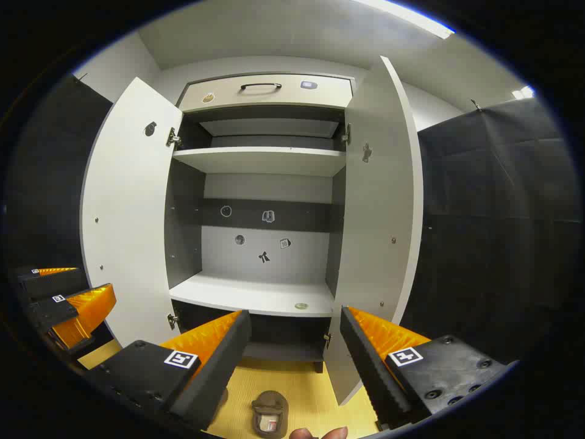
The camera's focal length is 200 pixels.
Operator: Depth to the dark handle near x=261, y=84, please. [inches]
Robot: Approx. 16.2 inches.
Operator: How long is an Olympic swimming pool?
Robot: 50 metres
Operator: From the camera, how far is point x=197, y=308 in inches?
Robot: Approx. 23.7 inches.
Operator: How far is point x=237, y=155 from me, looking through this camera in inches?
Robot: Approx. 19.2 inches.
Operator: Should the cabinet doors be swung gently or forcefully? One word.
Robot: Gently
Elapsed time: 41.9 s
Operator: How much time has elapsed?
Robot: 41.9 seconds have elapsed.
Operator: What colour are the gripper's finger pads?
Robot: Orange
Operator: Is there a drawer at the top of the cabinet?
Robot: Yes, there is.
